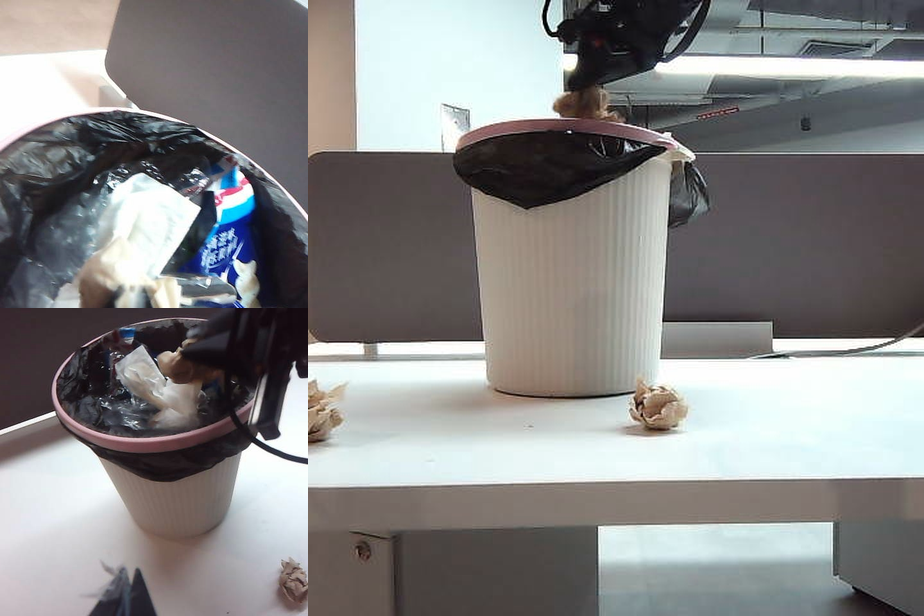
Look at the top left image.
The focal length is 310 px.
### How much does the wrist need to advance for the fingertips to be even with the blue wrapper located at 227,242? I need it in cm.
Around 10.2 cm to go.

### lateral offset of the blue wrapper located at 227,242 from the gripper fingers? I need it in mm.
56 mm right or so.

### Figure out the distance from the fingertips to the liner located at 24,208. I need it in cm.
Something like 11.2 cm.

